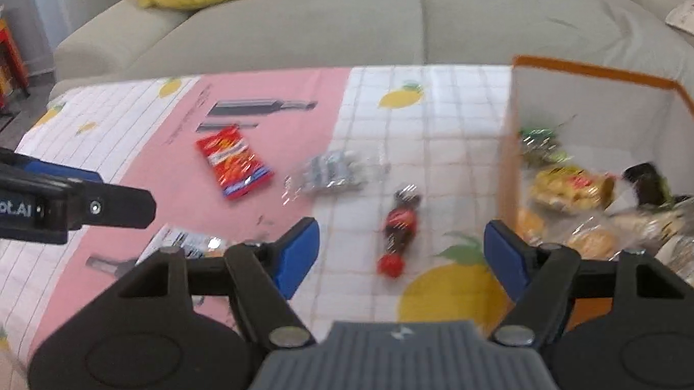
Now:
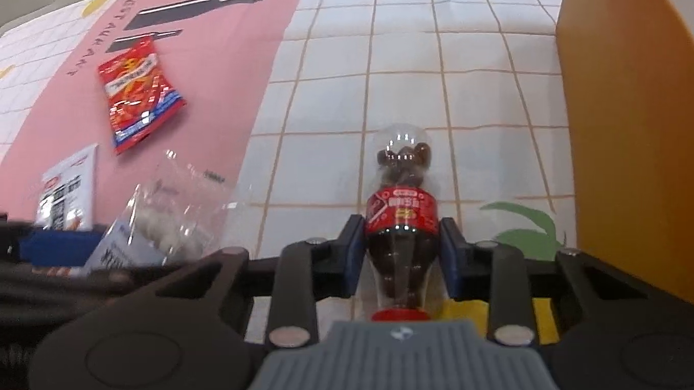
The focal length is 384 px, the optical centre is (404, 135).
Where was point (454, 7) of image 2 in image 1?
[439, 121]
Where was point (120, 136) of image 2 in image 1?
[228, 190]
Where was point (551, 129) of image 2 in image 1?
[487, 201]
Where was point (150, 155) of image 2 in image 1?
[251, 202]
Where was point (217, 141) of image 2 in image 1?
[296, 197]
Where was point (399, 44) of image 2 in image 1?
[403, 146]
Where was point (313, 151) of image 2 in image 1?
[354, 205]
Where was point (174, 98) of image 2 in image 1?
[265, 170]
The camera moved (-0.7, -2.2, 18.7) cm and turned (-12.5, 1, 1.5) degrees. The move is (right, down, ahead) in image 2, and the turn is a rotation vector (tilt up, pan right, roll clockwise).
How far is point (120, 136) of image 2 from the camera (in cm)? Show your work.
In image 1: (228, 190)
Lens distortion: too large to triangulate
Depth by eye ≈ 21.4 cm
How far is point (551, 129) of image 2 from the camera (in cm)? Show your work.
In image 1: (487, 201)
Lens distortion: too large to triangulate
Depth by eye ≈ 21.8 cm
